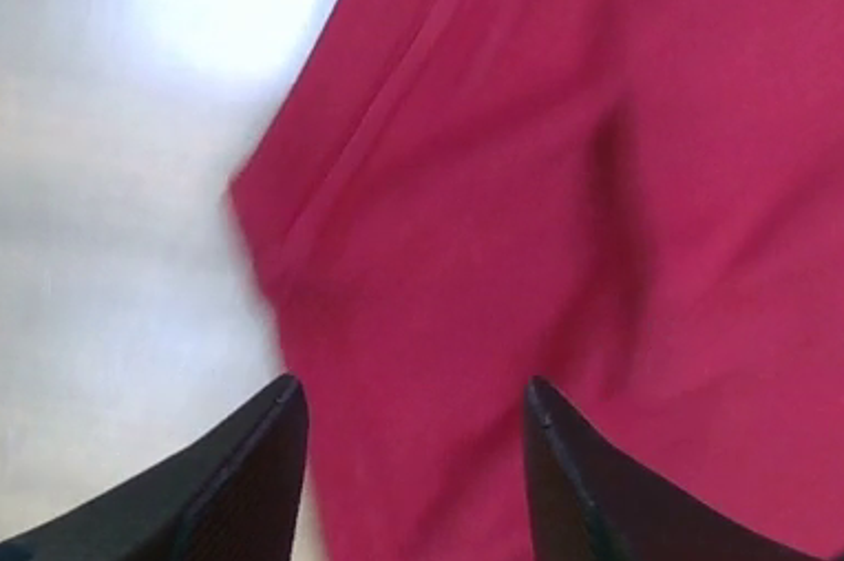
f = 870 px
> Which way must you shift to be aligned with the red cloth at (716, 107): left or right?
Right.
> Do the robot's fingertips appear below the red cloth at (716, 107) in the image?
Yes.
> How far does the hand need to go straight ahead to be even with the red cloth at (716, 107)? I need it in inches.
Approx. 3.5 inches.
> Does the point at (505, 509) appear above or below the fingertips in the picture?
Below.
